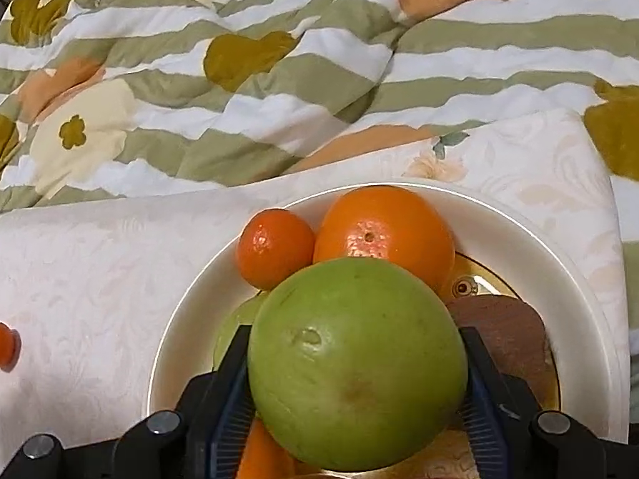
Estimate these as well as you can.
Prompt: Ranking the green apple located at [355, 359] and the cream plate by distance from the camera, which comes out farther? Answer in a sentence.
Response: In terms of distance to the camera, between the green apple located at [355, 359] and the cream plate the larger belongs to the cream plate.

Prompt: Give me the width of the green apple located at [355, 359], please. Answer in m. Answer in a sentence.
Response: Side to side, the width of the green apple located at [355, 359] is about 0.05 meters.

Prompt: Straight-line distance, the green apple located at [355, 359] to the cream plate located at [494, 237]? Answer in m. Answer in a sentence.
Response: Measured point to point, the green apple located at [355, 359] and the cream plate located at [494, 237] are 0.12 meters apart.

